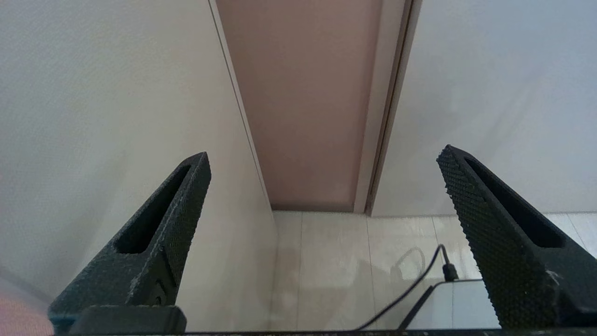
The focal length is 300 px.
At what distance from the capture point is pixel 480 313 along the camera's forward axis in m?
0.498

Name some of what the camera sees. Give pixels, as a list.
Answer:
- cable [410, 289]
